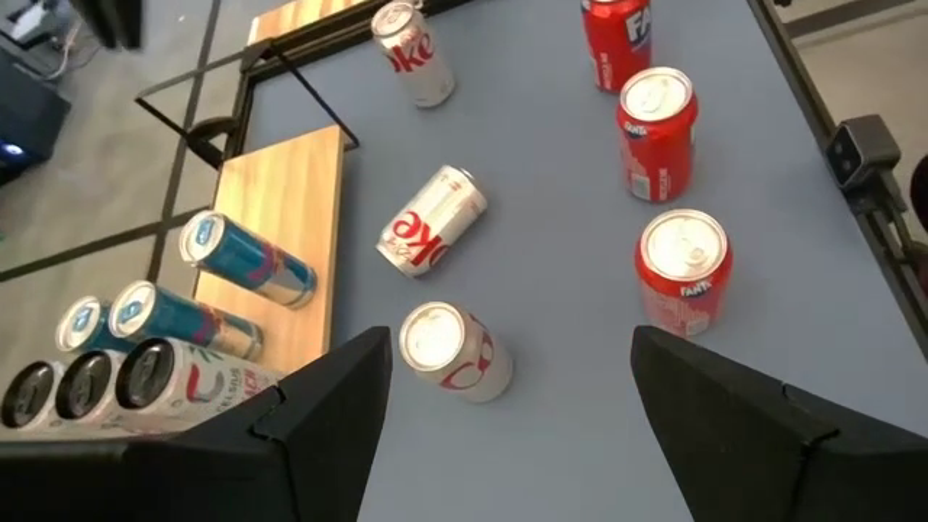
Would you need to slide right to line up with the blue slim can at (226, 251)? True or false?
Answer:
False.
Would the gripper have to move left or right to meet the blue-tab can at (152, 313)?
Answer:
Left.
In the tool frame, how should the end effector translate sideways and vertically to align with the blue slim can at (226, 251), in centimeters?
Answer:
22.4 centimeters left, 7.4 centimeters down.
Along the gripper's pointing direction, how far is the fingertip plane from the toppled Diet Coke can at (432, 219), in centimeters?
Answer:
36.8 centimeters.
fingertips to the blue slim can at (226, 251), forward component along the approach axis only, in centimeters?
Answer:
29.3 centimeters.
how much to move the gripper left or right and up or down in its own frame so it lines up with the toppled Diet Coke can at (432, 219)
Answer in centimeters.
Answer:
4.8 centimeters left, 6.4 centimeters down.
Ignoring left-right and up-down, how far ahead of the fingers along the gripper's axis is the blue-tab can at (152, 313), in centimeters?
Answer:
25.4 centimeters.
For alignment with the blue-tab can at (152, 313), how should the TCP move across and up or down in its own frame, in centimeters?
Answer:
27.5 centimeters left, 11.5 centimeters down.
